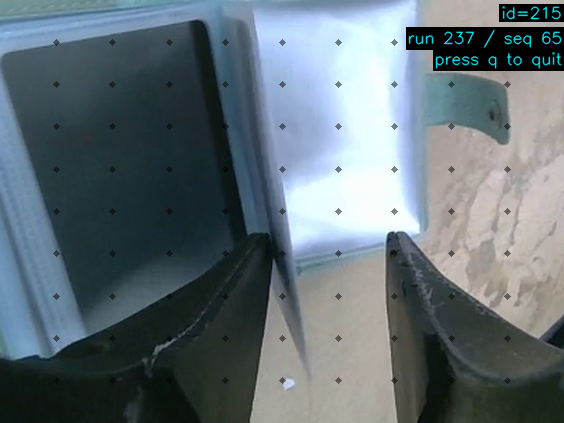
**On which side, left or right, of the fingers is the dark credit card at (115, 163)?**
left

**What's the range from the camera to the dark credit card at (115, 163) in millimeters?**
about 143 mm

